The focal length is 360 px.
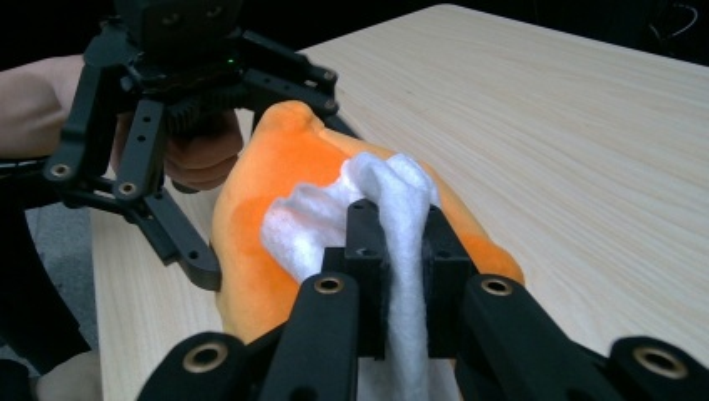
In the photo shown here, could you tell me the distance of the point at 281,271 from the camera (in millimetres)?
107

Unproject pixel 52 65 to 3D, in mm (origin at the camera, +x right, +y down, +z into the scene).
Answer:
(-195, -87, 233)

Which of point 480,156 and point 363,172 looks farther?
point 480,156

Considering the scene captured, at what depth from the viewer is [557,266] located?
228 millimetres

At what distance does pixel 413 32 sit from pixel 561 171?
1.187 feet

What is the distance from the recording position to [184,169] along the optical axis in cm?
20.7

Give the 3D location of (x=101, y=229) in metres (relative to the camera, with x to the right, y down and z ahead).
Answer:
(-0.216, 0.025, 0.308)

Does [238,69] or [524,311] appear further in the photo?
[238,69]

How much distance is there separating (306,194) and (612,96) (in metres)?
0.383

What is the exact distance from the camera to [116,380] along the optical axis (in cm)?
20.9

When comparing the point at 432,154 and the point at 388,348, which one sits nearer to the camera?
the point at 388,348

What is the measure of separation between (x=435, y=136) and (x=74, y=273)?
134.3 cm

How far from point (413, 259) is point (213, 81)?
0.473ft

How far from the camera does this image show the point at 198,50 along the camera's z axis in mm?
179

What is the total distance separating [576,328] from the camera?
198mm

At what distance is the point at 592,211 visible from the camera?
0.844 feet

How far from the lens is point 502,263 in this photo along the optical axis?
107 millimetres

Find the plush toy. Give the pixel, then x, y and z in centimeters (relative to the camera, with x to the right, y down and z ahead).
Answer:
(251, 201), at (-3.4, 0.0, 12.1)

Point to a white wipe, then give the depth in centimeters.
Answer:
(380,196), 9.5 centimeters
